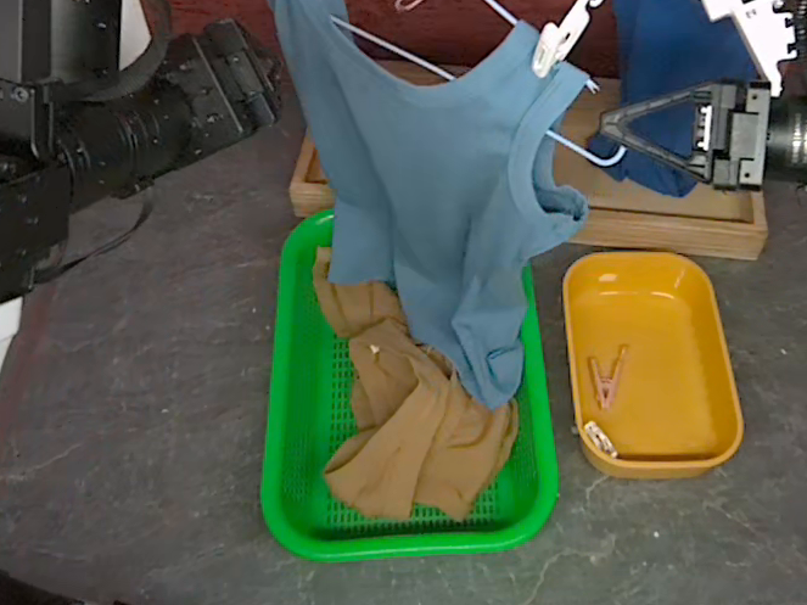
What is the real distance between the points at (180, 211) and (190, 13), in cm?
26.6
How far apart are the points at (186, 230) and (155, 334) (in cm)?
14.4
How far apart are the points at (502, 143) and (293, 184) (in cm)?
48.5
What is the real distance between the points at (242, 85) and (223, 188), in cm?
63.5
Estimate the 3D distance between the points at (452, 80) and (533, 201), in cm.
11.4
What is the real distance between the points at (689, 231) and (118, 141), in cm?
73.5
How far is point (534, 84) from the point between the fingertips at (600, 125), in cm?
5.6
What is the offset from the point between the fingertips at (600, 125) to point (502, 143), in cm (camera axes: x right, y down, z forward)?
-6.2, 0.9, 6.1
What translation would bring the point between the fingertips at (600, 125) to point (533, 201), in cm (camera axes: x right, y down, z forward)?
-3.6, 5.3, 10.4
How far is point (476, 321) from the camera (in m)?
0.885
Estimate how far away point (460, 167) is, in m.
0.704
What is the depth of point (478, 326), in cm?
88.6
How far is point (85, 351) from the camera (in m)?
0.976
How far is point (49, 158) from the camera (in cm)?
37.5
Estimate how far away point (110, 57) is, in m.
0.403
